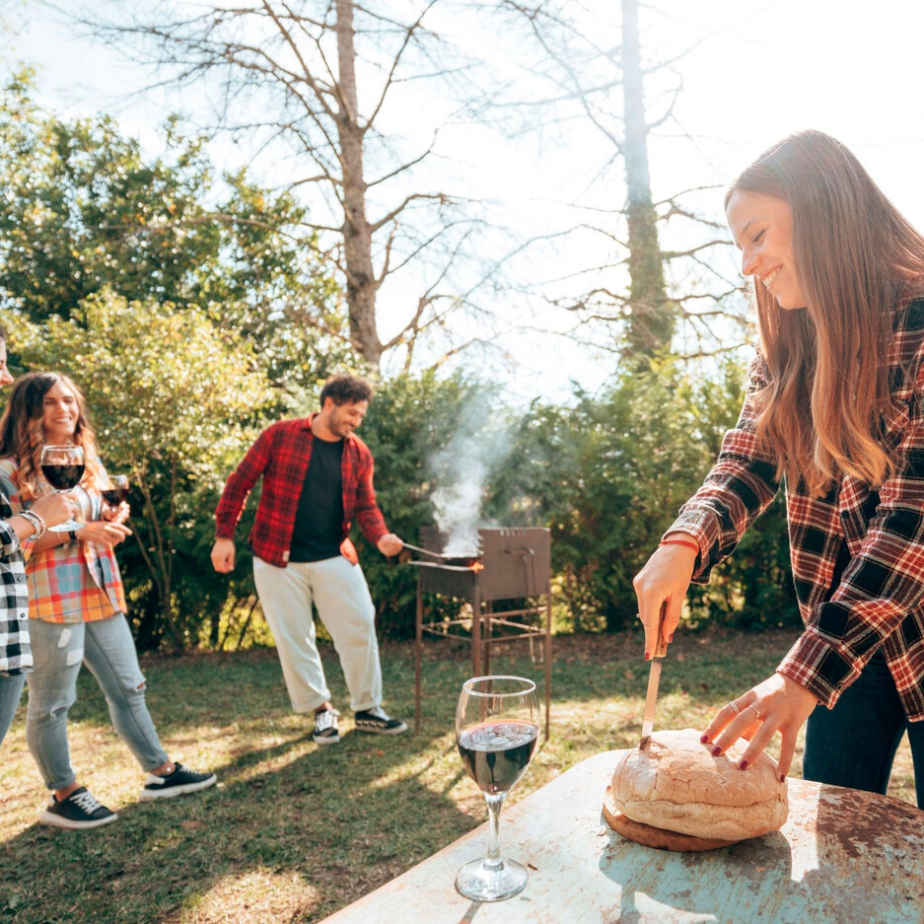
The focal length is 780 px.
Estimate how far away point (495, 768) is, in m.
1.293
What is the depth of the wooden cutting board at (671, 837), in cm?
136.1
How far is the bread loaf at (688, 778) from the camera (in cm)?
134.5
